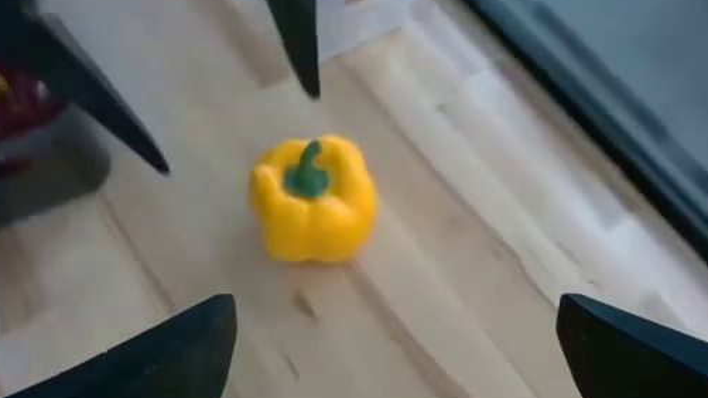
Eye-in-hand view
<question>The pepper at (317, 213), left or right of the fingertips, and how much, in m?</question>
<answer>left by 0.04 m</answer>
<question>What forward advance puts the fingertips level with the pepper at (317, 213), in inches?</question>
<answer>about 6 in</answer>
